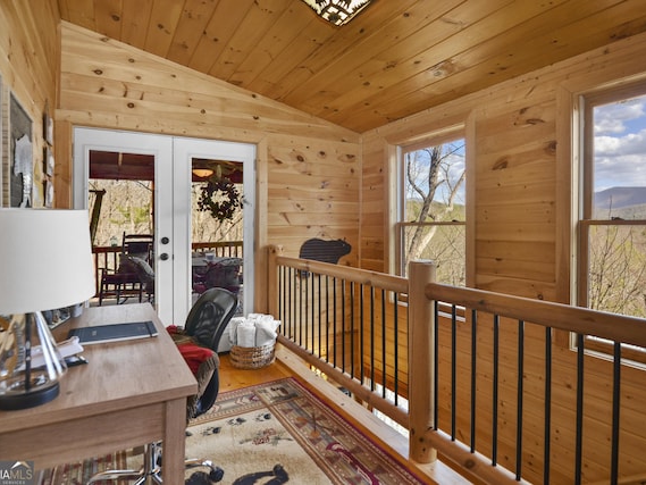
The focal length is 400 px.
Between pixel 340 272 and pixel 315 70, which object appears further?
pixel 315 70

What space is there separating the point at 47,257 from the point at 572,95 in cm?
290

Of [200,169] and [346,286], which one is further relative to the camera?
[346,286]

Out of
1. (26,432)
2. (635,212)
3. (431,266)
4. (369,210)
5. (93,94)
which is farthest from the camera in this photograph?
(369,210)

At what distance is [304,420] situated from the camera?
2.36 m

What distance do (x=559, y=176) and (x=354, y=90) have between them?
1749mm

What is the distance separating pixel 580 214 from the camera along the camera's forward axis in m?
2.54

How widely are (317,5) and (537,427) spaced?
3.03 metres

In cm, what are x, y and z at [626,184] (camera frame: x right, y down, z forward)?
(184, -35, 239)

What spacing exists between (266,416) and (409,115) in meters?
2.85

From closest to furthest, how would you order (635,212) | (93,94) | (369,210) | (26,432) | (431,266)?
(26,432)
(431,266)
(635,212)
(93,94)
(369,210)

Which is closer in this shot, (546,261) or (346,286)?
(546,261)

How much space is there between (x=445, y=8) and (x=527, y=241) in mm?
1610

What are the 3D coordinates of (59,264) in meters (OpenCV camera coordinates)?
(-0.64, 0.05, 0.97)

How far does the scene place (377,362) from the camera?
4.23 m

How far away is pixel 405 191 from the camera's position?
399 centimetres

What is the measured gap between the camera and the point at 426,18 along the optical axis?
2.30 meters

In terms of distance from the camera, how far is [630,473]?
229cm

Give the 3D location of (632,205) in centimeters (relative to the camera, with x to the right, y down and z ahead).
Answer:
(186, -22, 237)

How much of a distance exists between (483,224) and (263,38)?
7.02ft

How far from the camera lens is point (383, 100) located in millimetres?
3488

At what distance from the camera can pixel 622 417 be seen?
7.54ft

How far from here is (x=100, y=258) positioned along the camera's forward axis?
3119 millimetres
